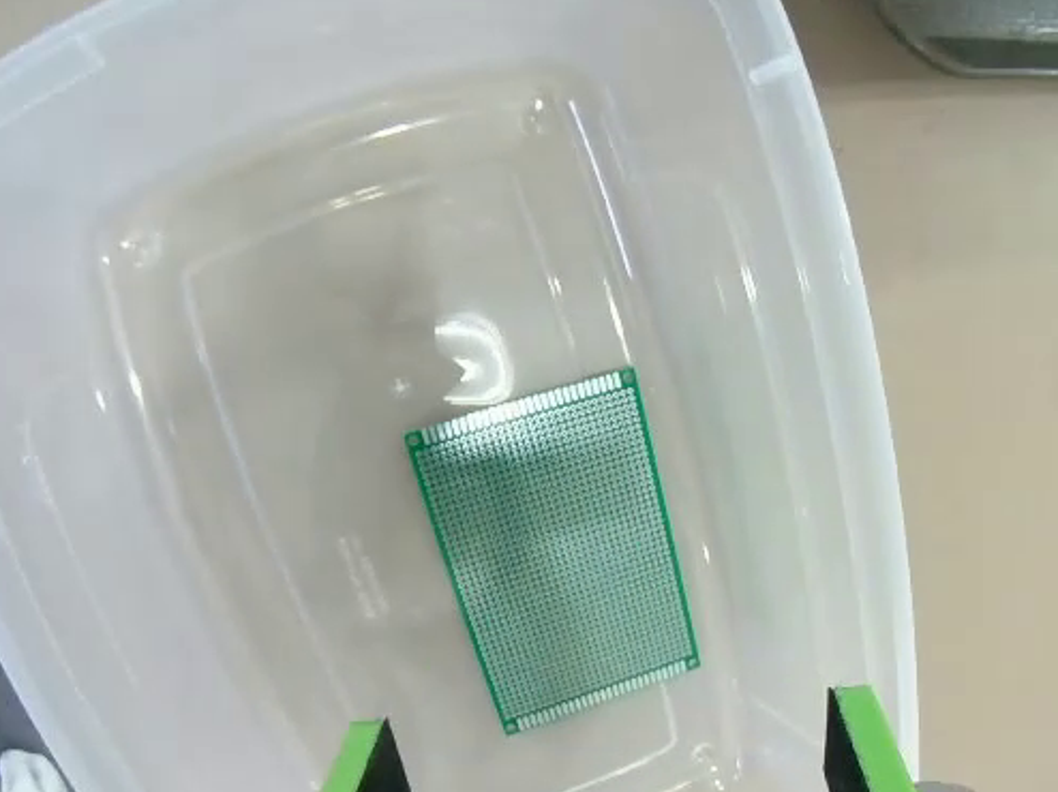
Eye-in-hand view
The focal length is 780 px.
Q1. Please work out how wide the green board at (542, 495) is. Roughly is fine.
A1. Approximately 8 centimeters

